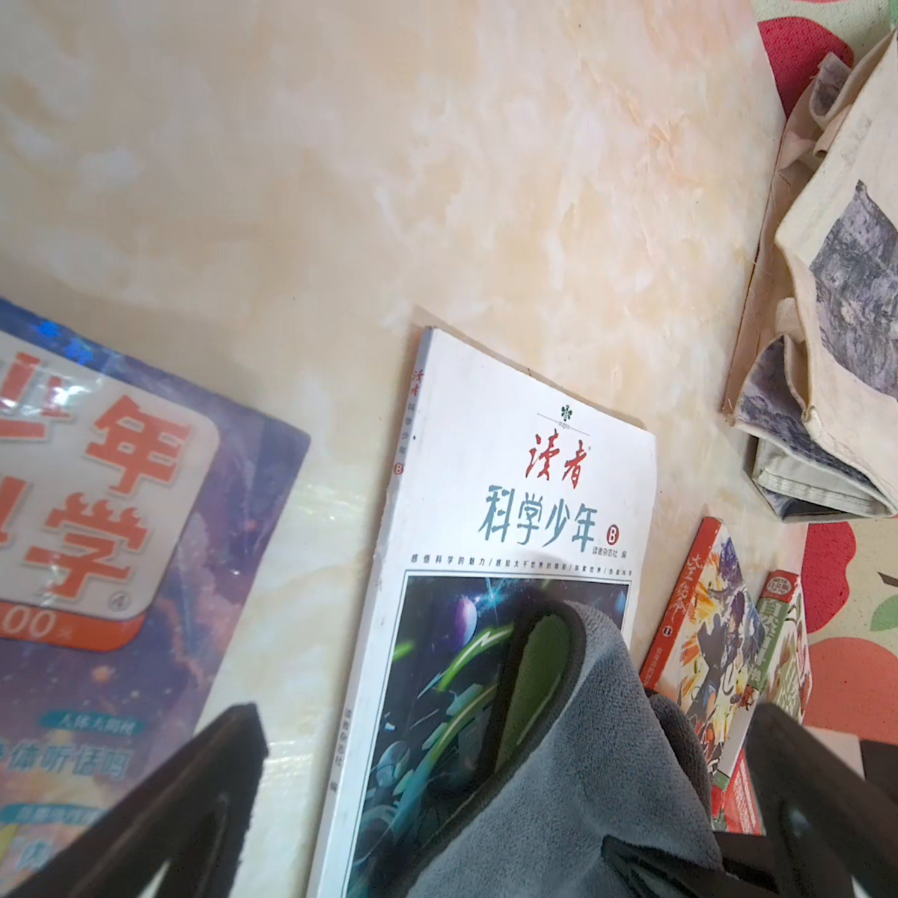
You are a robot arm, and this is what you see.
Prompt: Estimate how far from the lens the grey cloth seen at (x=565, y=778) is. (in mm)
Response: 223

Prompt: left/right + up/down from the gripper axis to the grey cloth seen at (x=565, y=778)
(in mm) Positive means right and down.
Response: (27, 138)

